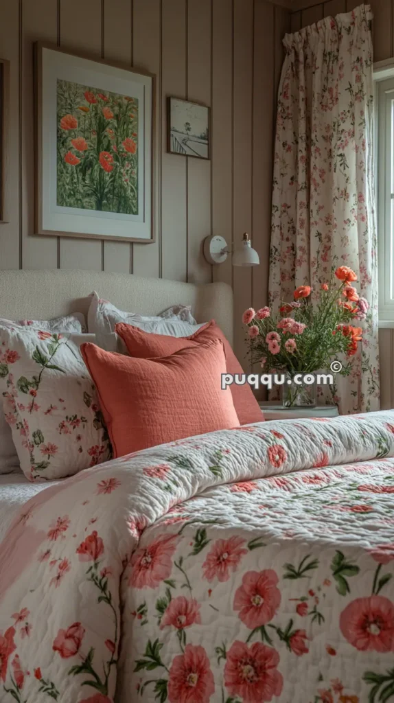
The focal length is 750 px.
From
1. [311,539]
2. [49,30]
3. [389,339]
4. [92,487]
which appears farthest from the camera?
[389,339]

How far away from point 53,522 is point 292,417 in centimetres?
164

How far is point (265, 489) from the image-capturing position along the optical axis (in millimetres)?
1529

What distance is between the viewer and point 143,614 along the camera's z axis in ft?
3.98

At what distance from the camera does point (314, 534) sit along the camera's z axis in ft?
3.80

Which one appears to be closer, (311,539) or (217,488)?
(311,539)

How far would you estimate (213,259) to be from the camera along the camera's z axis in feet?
11.0

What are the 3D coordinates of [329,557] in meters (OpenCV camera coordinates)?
(0.19, 0.30, 1.08)

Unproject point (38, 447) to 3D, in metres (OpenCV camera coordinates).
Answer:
(-0.42, 0.25, 2.00)

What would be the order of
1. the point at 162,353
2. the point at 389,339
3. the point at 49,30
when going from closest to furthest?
the point at 162,353, the point at 49,30, the point at 389,339

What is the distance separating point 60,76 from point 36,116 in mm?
188

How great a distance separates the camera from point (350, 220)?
3314 millimetres

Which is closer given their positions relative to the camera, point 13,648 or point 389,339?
point 13,648

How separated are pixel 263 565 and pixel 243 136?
273cm

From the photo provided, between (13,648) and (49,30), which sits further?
(49,30)

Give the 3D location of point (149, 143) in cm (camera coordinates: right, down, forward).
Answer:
(-20, -86, 311)

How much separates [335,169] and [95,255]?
1.18 meters

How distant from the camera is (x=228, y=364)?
8.48ft

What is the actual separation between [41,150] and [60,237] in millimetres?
319

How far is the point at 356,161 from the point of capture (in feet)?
10.8

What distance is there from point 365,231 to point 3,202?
5.05 feet

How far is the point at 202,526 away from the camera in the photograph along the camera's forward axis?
4.09 ft

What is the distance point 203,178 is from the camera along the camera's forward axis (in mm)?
3357
